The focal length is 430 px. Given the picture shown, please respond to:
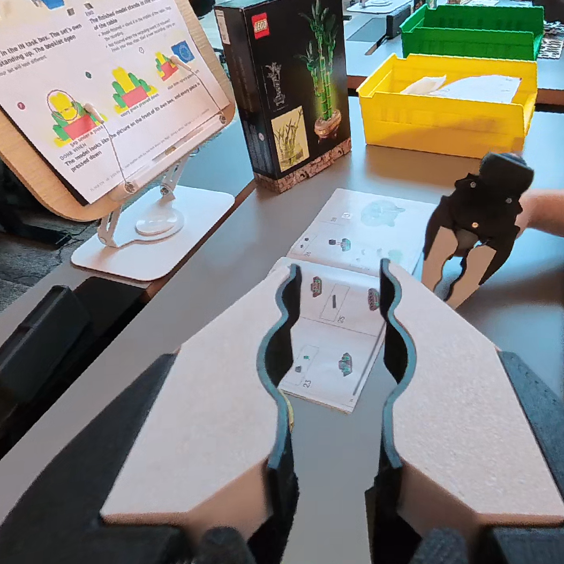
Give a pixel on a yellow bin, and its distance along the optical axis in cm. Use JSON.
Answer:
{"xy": [446, 108], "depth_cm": 70.1}

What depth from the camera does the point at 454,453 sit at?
67 mm

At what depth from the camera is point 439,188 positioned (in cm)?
68.7

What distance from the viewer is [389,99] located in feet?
2.437

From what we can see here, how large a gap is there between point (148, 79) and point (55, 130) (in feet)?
0.474

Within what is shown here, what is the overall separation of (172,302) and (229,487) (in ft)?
1.738

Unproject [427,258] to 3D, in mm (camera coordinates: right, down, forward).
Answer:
(162, -25, 451)

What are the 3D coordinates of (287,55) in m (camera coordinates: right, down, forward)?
(0.016, -0.323, 0.644)

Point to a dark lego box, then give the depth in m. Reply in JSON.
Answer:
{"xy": [291, 80], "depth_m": 0.664}

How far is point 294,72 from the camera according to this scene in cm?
66.3

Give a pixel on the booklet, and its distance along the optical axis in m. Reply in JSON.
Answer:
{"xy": [363, 231], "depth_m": 0.633}

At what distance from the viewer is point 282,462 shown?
7.2 centimetres

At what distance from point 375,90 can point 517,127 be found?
0.283m

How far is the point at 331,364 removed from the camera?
0.465 m

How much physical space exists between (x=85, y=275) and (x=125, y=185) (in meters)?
0.192

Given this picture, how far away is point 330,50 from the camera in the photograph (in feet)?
2.268

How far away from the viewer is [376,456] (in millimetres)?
380
